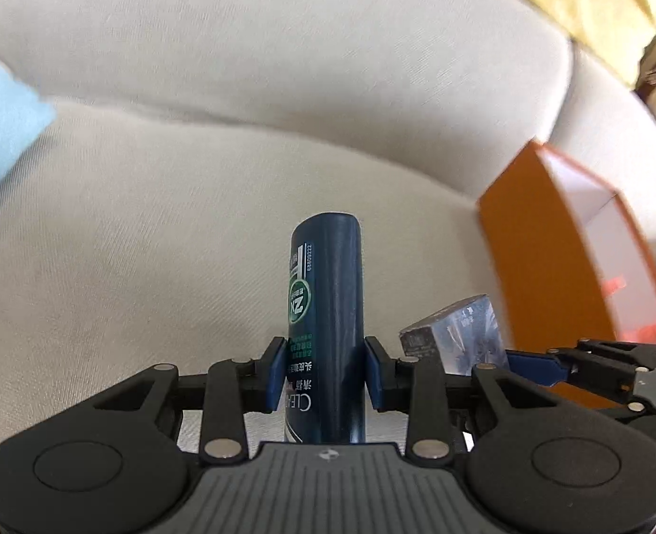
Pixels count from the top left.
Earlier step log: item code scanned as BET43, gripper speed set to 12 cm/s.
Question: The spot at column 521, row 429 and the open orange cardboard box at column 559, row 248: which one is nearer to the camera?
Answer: spot at column 521, row 429

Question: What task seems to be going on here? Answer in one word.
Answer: Grasping

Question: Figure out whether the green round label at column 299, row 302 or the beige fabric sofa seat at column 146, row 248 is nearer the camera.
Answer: green round label

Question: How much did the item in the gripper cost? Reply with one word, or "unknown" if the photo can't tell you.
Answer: Unknown

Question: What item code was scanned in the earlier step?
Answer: The scanned item code was BET43.

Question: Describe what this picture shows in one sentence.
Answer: A black gripper holds a dark blue cylindrical item with printed labels above a light fabric sofa, with a small patterned box and an open orange box to the right.

